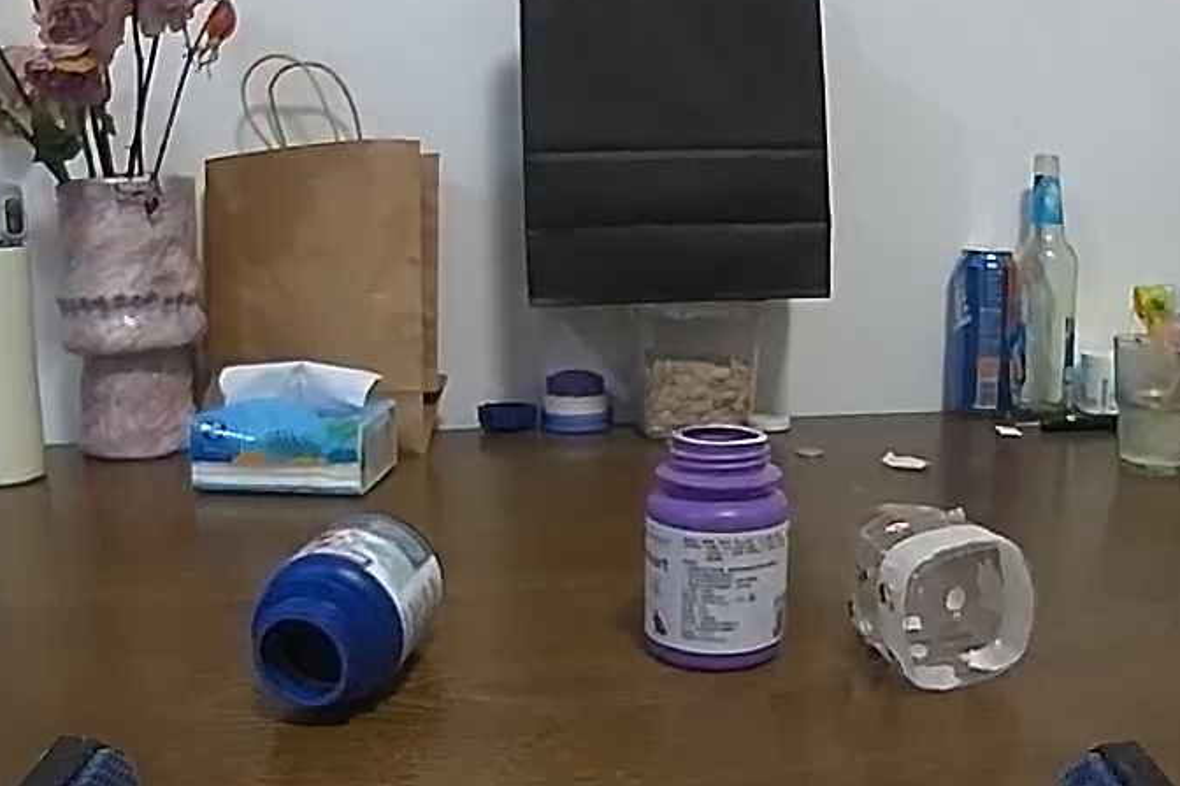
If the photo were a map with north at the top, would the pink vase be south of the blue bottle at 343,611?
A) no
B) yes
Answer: A
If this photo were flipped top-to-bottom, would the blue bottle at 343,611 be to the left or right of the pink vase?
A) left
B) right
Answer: B
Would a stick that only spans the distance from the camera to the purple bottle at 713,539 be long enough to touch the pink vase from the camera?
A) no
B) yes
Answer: A
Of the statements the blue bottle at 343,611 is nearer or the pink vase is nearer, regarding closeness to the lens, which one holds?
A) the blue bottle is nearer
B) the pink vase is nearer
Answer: A
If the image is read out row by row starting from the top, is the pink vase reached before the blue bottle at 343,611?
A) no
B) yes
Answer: B
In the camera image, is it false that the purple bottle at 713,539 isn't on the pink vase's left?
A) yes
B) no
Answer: B
